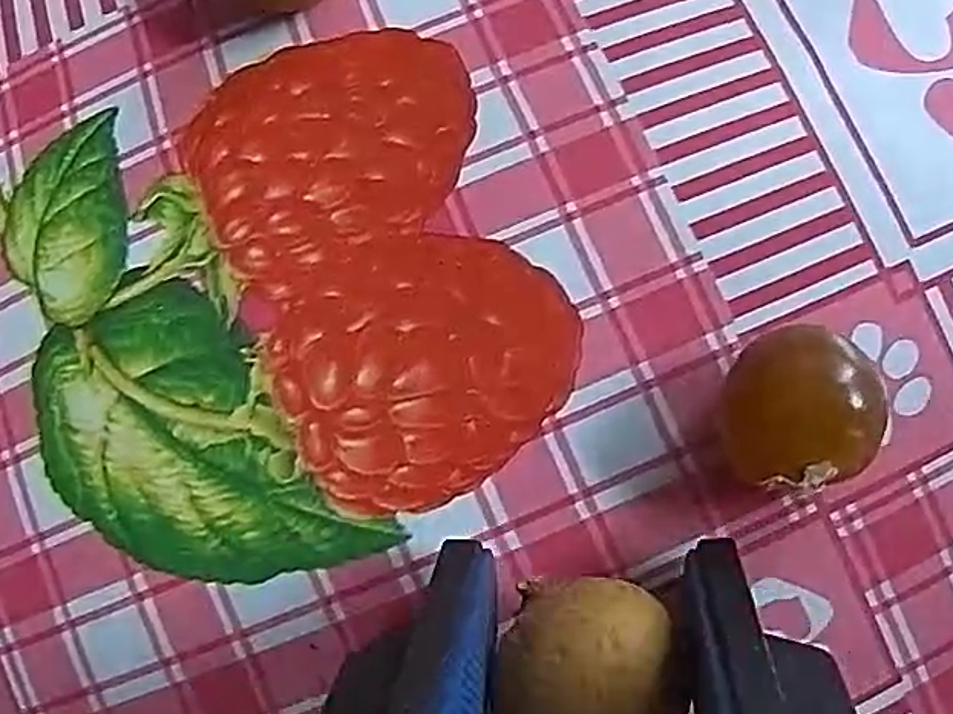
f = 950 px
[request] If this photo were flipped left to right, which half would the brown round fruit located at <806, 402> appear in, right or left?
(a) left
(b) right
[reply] (a) left
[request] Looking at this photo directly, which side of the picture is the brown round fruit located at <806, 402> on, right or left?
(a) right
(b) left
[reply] (a) right
